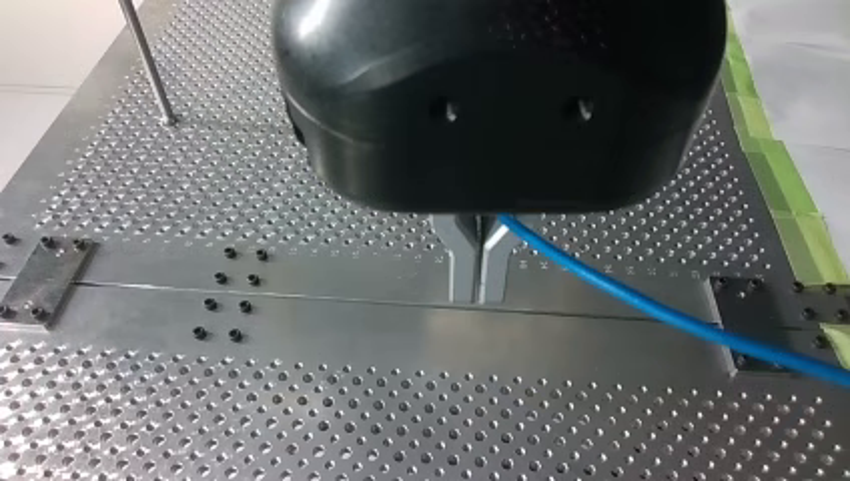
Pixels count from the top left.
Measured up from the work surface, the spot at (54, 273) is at 0.0 inches.
